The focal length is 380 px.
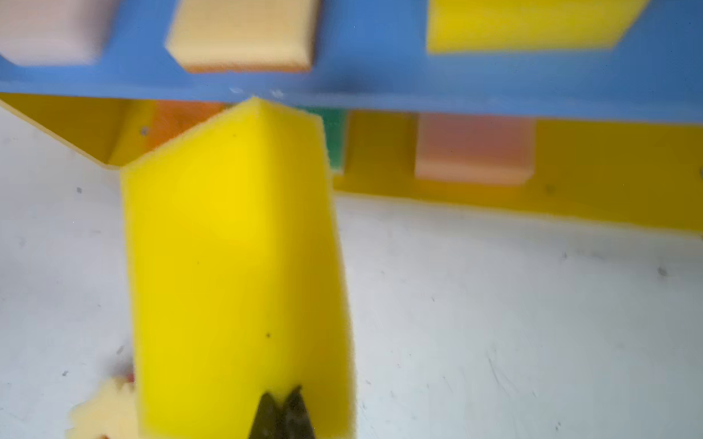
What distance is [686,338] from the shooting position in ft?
0.909

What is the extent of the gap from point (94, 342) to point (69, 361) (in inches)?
1.09

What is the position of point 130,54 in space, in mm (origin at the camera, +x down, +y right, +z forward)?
(-89, -127, 196)

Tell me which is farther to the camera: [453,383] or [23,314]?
[23,314]

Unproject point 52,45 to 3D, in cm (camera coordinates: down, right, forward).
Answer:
(-9.1, -16.7, 18.2)

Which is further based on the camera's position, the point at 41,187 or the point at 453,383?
the point at 41,187

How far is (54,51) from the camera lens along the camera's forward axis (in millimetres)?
186

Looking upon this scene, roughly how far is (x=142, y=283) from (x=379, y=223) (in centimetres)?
21.2

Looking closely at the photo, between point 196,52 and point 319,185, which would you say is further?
point 196,52

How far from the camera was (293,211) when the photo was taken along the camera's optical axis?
0.094m

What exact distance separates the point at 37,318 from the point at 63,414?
0.085 m

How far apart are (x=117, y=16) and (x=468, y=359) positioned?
30.5 centimetres

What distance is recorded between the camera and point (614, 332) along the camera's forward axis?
0.280 metres

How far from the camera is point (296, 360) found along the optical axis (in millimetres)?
90

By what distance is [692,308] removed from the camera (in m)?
0.281

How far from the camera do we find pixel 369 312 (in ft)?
0.961

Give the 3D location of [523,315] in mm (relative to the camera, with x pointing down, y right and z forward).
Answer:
(58, 110, 286)

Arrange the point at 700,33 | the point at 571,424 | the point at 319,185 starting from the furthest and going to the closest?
the point at 571,424 > the point at 700,33 > the point at 319,185

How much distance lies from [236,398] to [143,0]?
8.66 inches

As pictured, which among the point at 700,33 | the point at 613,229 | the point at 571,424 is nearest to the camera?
the point at 700,33

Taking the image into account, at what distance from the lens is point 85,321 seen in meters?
0.307

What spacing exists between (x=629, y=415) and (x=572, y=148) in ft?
0.518

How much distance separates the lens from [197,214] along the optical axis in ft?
0.338
